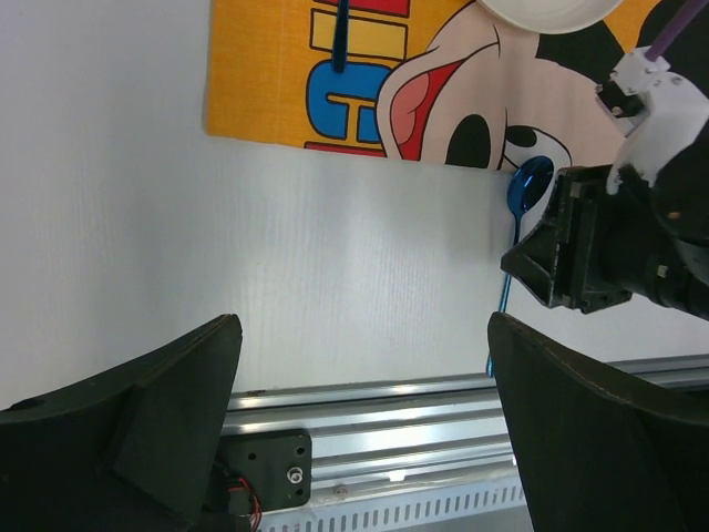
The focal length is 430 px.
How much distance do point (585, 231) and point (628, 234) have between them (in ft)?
0.078

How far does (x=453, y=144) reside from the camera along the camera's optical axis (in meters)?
0.357

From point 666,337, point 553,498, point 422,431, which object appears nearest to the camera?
point 553,498

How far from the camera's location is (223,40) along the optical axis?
11.54 inches

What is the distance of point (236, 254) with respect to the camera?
1.072 ft

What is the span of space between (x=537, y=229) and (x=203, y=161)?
0.250 m

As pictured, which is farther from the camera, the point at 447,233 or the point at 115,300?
the point at 447,233

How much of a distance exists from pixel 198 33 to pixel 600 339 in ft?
1.512

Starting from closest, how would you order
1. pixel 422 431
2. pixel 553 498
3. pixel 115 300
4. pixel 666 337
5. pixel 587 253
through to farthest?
pixel 553 498
pixel 587 253
pixel 115 300
pixel 422 431
pixel 666 337

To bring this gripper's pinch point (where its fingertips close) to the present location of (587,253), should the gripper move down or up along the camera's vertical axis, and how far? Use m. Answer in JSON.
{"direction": "up", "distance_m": 0.028}

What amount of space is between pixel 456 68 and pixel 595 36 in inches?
5.44

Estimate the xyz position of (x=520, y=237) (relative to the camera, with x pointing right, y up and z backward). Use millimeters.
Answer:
(147, 27, -396)

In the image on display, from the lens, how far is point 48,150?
0.913ft

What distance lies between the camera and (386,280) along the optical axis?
14.43 inches

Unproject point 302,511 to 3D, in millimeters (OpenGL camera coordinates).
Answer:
(-51, -218, -383)

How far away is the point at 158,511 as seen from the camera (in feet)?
0.301

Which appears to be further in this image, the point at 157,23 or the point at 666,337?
the point at 666,337

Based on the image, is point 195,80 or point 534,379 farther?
point 195,80

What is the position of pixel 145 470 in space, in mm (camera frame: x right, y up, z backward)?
(-43, -41, -86)

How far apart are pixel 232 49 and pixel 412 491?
0.408 m

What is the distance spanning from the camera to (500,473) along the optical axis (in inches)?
17.34

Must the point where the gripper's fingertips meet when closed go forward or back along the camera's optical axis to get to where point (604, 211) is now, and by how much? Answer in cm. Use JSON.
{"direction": "forward", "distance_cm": 11.8}

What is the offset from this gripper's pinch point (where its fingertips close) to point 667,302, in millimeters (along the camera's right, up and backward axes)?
(176, -1, -97)

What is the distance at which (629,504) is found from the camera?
2.77 inches

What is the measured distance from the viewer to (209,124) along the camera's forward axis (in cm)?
30.0

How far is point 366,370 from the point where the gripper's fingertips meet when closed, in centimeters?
24.1

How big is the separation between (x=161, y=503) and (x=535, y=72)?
1.301 ft
